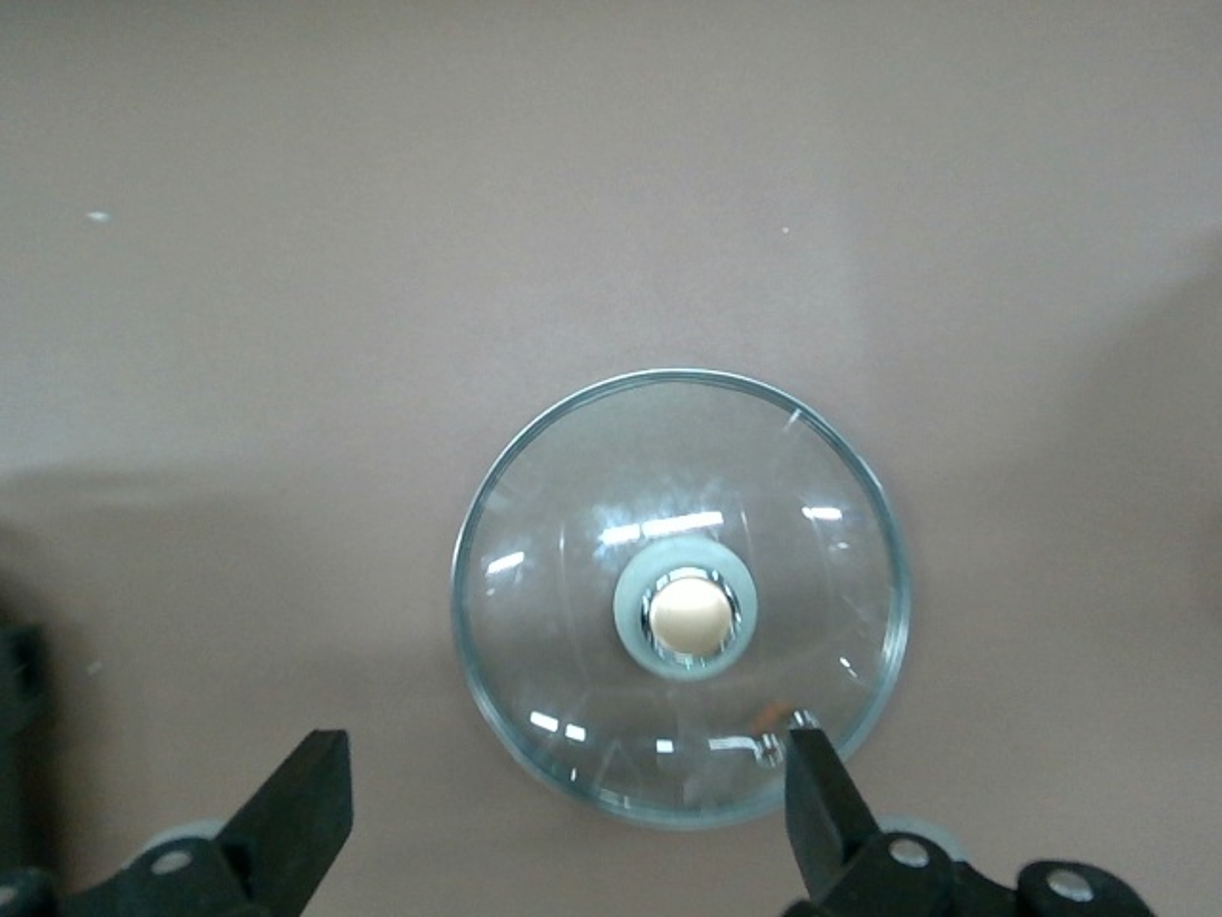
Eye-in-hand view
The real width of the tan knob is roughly 39 millimeters.
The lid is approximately 242 millimeters in width.
